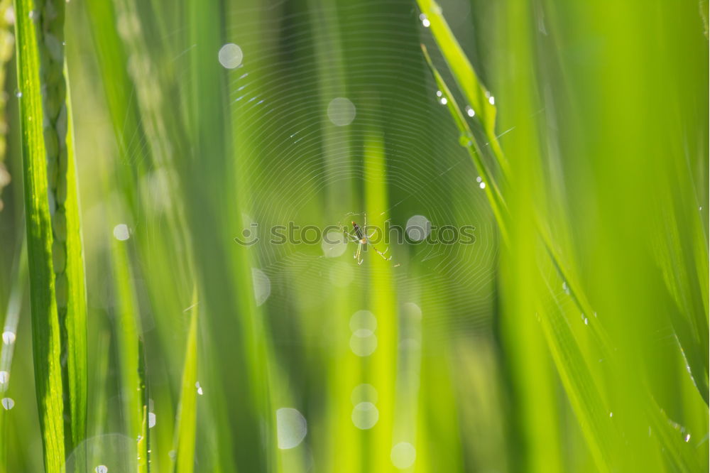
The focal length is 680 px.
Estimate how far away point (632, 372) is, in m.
0.163
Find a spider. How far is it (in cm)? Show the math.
Location: (363, 239)
Opposite edges: (350, 222), (385, 261)
Apparent size = sqrt((385 - 350)**2 + (261 - 222)**2) = 52 px
Real size ~ 2.0 cm
Depth = focal length * real size / apparent size = 680 * 2.0 / 52 = 26.2 cm
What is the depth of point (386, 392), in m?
0.182
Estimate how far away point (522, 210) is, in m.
0.175
